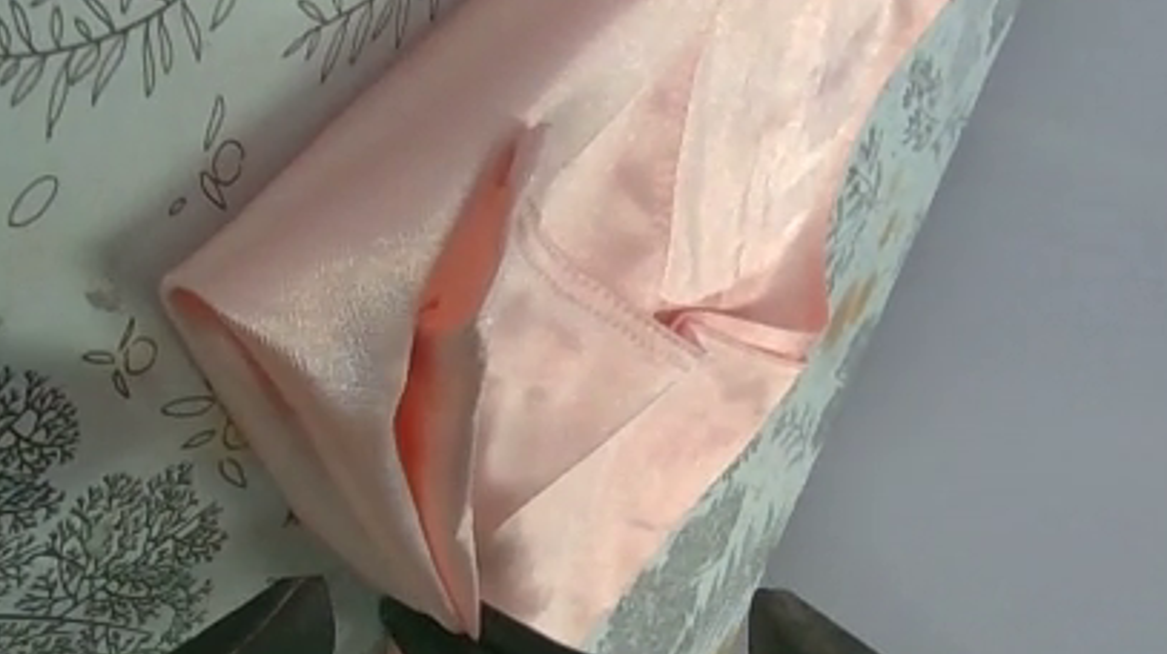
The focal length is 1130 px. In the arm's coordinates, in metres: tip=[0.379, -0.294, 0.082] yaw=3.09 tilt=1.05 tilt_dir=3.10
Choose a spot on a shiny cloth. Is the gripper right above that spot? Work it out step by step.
Shiny cloth: pixel (577, 202)
Where the gripper would land: (193, 439)
Gap right in the picture ≈ 0.101 m
Gap up in the picture ≈ -0.017 m, ignoring height (the point only appears above the landing spot because of the viewpoint)
Picture right, in the arm's axes = (cos(yaw), sin(yaw)) = (cos(3.09), sin(3.09)) = (-0.999, 0.052)
Picture up, in the arm's axes = (-sin(yaw), cos(yaw)) = (-0.052, -0.999)
Move = gap right × picture right + gap up × picture up = 0.101 × (-0.999, 0.052) + (-0.017) × (-0.052, -0.999) = (-0.100, 0.022) m
New position = tip + move = (0.379, -0.294) + (-0.100, 0.022) = (0.279, -0.272) m
Distance to move = √((-0.100)² + 0.022²) = 0.102 m
Lined up (within 0.02 m)? 0.102 ≥ 0.02, so no
